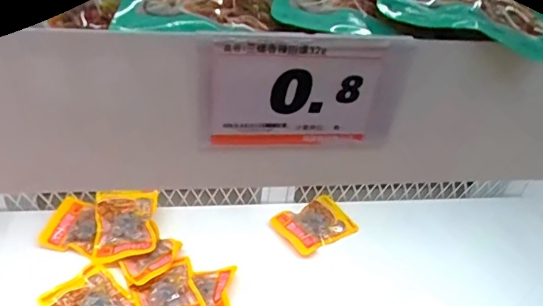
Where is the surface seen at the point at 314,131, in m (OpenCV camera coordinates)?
(0.022, -0.011, 0.249)

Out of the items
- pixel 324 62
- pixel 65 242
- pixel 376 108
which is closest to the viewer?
pixel 324 62

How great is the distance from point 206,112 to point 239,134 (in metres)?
0.022

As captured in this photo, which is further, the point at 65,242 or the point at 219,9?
the point at 65,242

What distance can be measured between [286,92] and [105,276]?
1.534 ft

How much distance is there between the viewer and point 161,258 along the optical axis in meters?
0.634

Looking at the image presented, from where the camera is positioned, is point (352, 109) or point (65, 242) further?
point (65, 242)

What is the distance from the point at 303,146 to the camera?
0.847 feet

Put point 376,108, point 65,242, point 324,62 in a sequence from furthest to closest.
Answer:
point 65,242
point 376,108
point 324,62

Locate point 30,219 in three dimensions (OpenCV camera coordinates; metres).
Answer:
(-0.340, 0.094, 0.673)

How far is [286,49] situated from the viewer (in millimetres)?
217

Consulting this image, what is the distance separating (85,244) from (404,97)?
538 mm

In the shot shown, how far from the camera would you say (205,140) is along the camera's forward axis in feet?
0.801

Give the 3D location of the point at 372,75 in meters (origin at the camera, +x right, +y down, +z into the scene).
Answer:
(0.049, -0.038, 0.233)

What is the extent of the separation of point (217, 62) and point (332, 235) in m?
0.533

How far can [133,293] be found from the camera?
1.940 ft

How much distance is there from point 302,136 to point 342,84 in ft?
0.117

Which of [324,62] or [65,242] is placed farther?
[65,242]

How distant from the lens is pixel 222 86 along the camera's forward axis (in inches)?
8.90

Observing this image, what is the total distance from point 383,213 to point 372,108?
1.707 feet

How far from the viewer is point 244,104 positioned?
9.21 inches

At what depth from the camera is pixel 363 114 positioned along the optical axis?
0.813 feet

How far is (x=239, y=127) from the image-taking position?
24.2 cm
